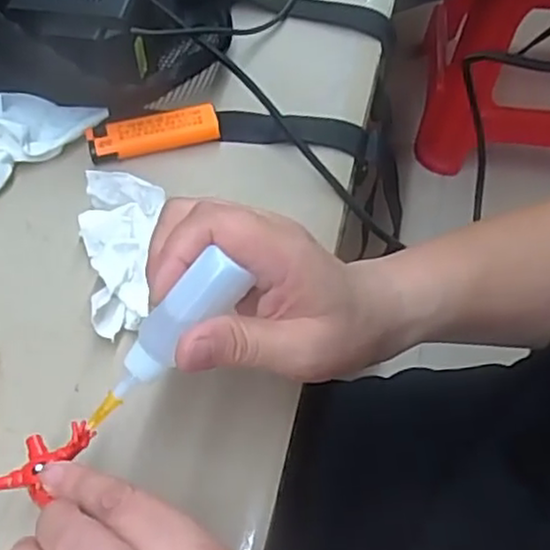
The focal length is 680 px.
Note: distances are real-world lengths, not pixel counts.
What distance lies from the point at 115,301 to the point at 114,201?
6.6cm

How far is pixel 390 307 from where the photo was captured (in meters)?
0.31

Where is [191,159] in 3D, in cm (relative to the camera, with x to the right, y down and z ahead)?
(-5.3, -7.2, 41.2)

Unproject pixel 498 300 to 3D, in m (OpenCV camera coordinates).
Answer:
(0.107, 0.011, 0.343)

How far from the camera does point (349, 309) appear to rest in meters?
0.28

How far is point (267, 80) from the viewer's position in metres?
0.43

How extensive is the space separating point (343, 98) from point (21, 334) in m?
0.24

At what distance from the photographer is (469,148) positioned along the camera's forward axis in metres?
1.32

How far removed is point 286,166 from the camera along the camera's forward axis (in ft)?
1.35

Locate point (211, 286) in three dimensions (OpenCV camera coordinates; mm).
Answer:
(-25, 4, 254)

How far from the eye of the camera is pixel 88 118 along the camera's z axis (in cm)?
40.4

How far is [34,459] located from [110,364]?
66 mm

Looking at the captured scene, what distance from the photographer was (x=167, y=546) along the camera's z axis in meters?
0.23

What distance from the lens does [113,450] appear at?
30.1 cm

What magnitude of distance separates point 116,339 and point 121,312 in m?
0.01

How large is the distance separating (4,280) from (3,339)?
0.125 ft

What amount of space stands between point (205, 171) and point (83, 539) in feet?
0.81

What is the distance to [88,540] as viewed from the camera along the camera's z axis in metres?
0.22
